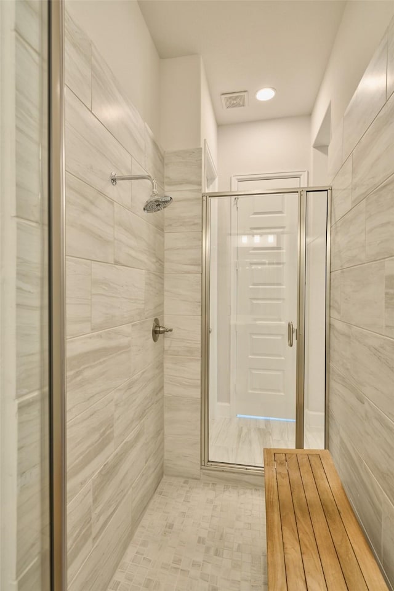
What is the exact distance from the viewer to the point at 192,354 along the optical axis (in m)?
2.05

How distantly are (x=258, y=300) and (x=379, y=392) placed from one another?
37.8 inches

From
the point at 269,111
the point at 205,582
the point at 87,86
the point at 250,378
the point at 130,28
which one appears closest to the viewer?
the point at 87,86

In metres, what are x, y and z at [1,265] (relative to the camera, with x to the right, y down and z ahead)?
(-0.34, -0.05, 0.56)

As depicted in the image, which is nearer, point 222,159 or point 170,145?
point 170,145

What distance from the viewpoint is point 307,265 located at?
1.94 meters

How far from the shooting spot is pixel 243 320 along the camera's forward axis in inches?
78.8

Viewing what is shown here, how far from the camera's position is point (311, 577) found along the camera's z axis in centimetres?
88

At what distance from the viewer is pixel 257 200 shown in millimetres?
1964

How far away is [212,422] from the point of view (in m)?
2.06

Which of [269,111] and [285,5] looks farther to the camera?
[269,111]

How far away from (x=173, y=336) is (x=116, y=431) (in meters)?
0.79

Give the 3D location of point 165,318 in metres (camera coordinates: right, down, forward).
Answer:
(-0.20, 0.15, 2.08)

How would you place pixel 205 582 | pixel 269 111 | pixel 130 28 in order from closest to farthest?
pixel 205 582, pixel 130 28, pixel 269 111

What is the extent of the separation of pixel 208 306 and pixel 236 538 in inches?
47.0

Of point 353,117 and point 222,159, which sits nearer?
point 353,117

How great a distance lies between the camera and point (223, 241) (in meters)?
2.02

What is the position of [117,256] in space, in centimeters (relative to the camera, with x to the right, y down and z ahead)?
(-33, -16, 138)

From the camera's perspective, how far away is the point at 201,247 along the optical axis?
2.04m

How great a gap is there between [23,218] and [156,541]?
5.27ft

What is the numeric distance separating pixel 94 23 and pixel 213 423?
80.6 inches

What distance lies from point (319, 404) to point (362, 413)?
685mm

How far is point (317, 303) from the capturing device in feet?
6.35
